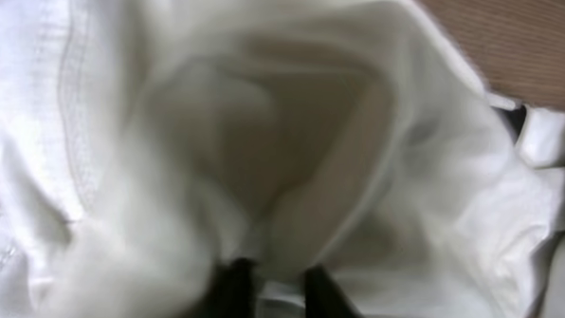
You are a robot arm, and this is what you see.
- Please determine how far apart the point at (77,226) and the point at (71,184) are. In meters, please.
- The distance from the point at (77,226) to the point at (71,184) is 0.011 meters.
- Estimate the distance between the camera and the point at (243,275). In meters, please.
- The estimated depth of the point at (243,275) from the camera is 0.087 meters.
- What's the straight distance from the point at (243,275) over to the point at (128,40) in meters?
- Between the point at (243,275) and the point at (128,40), the distance is 0.069 meters.
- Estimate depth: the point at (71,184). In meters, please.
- From the lens, the point at (71,184) is about 0.075 meters away.
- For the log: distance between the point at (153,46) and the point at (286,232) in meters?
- The distance of the point at (153,46) from the point at (286,232) is about 0.070 meters.
